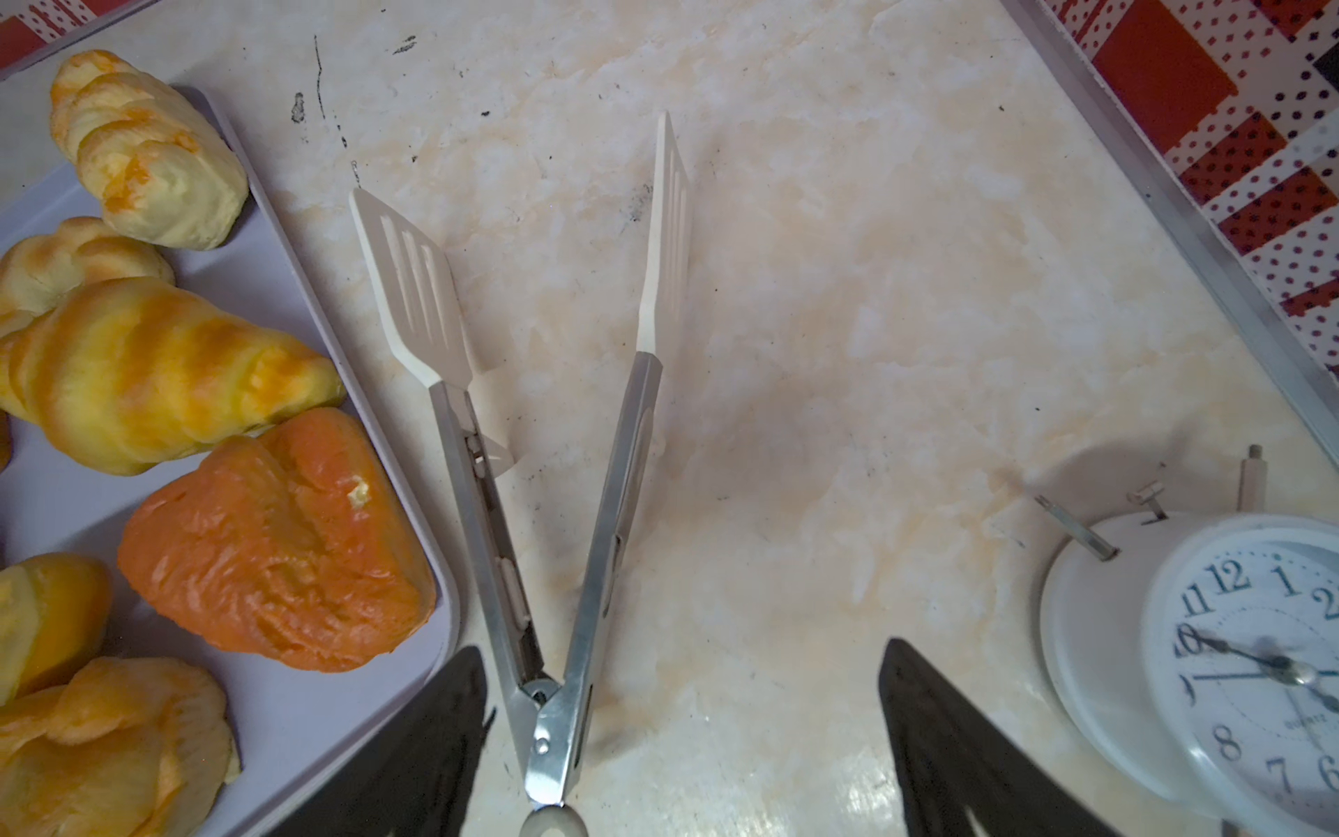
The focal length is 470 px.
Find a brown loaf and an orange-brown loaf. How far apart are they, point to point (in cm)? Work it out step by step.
Brown loaf: pixel (137, 373), depth ≈ 19.6 cm
Orange-brown loaf: pixel (272, 550), depth ≈ 18.4 cm
Gap across the image ≈ 9.4 cm
Depth gap = 19.6 - 18.4 = 1.2 cm
Distance = sqrt(gap across the image^2 + depth gap^2) = sqrt(9.4^2 + 1.2^2) = 9.5 cm
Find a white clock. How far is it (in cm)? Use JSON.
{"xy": [1188, 632], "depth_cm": 12.9}
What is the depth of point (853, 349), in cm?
20.4
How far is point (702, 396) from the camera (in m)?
0.209
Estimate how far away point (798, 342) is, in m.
0.208
